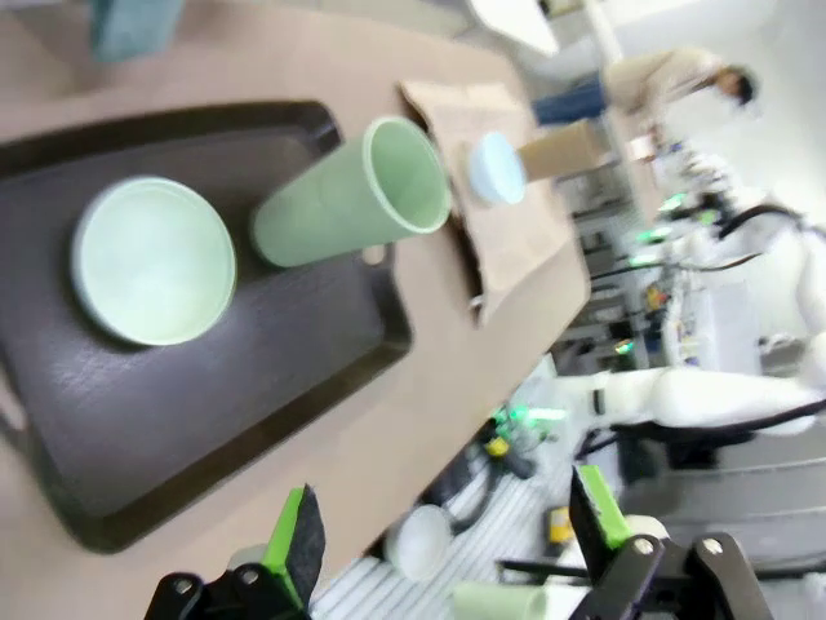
A gripper closing on the pale green tumbler at (377, 193) needs an opening of about 7 cm.
The z-distance from the camera to the pale green tumbler at (377, 193) is 29 cm.
In camera coordinates, the green bowl at (152, 255) has a depth of 32 cm.
From where the picture was taken, the light blue bowl at (497, 175) is about 66 cm away.
